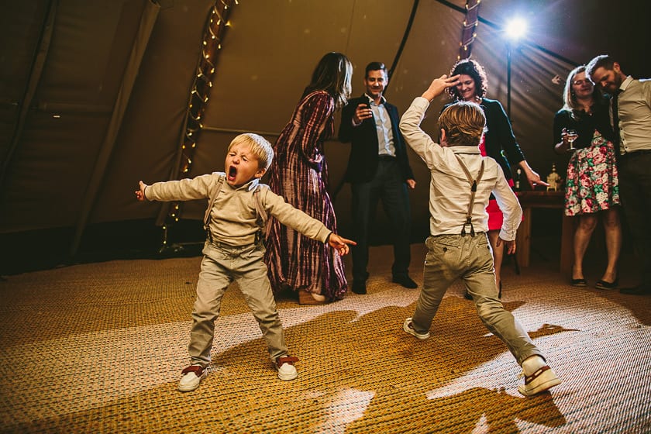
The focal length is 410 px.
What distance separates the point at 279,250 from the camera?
2203 mm

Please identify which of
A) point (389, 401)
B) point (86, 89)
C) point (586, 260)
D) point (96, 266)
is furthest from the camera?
point (586, 260)

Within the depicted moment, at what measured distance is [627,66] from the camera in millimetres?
3889

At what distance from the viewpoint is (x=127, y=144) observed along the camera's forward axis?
9.18ft

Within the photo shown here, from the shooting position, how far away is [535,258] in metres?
3.68

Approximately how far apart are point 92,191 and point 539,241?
4334mm

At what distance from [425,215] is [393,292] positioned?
186 centimetres

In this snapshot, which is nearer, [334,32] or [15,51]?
[15,51]

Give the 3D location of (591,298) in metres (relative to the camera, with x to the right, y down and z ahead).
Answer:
(1.55, 0.48, 2.37)

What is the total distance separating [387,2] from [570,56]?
1995mm

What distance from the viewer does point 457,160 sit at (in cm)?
153

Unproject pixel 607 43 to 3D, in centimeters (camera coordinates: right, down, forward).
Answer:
(258, -160, 374)

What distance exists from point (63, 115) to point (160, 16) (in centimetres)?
83

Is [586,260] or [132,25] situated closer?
[132,25]

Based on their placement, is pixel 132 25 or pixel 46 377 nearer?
pixel 46 377

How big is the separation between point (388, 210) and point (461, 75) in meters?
0.89

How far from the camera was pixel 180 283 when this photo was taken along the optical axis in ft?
8.41

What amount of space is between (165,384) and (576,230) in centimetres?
266

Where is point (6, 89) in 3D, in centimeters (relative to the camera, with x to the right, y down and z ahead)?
(-168, -67, 215)

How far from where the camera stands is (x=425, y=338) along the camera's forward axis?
1725mm

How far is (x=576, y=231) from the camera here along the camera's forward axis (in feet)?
8.97

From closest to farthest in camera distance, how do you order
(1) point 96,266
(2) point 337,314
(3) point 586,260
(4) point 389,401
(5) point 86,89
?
(4) point 389,401 < (2) point 337,314 < (5) point 86,89 < (1) point 96,266 < (3) point 586,260

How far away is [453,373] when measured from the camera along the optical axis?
4.65 feet
